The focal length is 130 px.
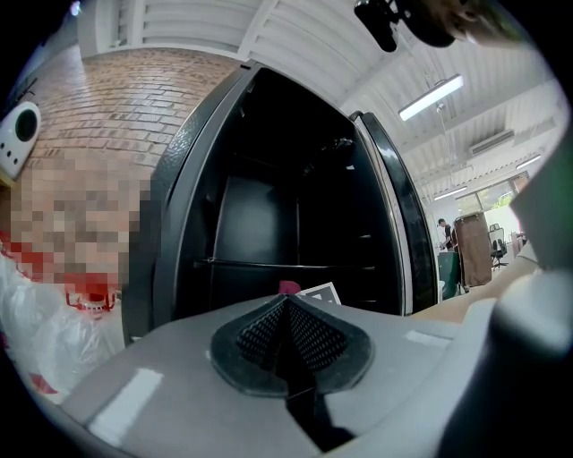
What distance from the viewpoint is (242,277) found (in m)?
0.370

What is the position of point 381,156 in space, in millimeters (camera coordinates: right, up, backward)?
(238, 179, -270)

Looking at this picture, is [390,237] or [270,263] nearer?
[390,237]

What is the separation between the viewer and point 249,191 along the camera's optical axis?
1.484ft

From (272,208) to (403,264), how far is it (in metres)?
0.412

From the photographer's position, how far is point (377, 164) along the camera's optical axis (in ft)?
0.944

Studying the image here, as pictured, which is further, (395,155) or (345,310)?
(395,155)

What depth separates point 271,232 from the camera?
0.457m

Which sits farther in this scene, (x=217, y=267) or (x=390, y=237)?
(x=217, y=267)

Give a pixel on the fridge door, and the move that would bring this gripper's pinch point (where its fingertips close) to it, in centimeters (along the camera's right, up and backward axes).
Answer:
(403, 206), offset (23.4, 10.1, -11.5)

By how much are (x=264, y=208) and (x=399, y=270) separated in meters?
0.417

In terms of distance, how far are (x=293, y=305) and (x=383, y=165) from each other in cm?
36.2

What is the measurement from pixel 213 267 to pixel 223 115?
1.131ft

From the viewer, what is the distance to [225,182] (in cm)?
40.4

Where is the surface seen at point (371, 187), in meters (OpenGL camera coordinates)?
(0.204, 0.100, -0.284)

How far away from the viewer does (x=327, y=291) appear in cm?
23.1

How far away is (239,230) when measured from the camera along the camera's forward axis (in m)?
0.403

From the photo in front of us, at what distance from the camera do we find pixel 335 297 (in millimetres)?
226
